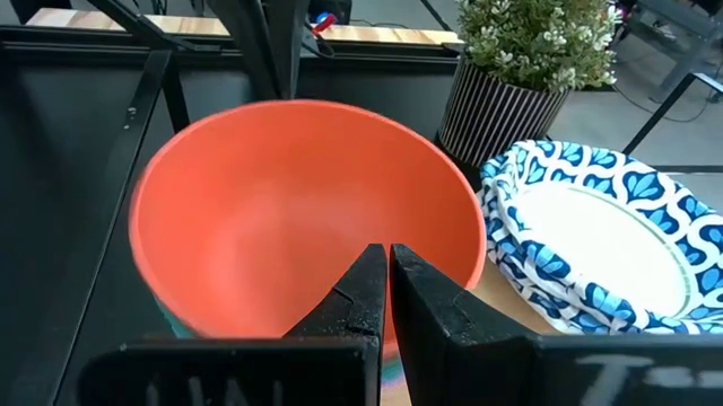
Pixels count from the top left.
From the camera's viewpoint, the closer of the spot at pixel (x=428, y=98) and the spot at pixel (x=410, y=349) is the spot at pixel (x=410, y=349).
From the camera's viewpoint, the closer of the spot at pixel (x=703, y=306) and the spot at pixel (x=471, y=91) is the spot at pixel (x=703, y=306).
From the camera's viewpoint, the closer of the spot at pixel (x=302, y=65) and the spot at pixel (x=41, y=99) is the spot at pixel (x=41, y=99).
